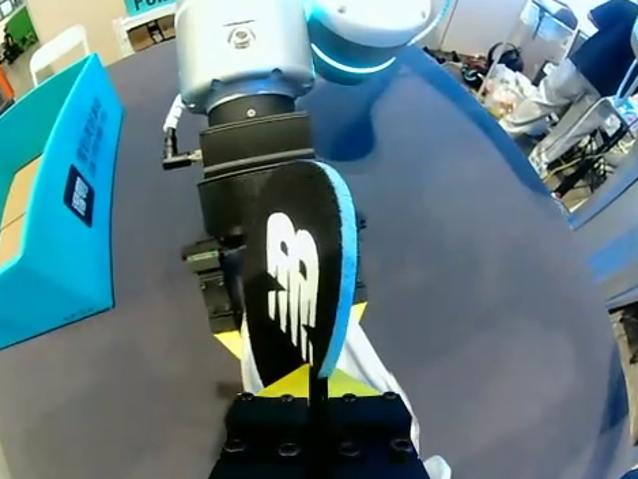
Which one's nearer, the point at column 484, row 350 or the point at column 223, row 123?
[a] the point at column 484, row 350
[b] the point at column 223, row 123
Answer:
b
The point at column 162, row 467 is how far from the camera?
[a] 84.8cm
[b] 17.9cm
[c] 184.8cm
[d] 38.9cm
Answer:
b
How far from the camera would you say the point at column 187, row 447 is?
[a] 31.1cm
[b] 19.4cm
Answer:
b
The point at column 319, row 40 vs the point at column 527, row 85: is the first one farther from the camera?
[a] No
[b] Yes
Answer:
a
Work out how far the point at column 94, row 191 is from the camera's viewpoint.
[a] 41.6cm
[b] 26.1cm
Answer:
b
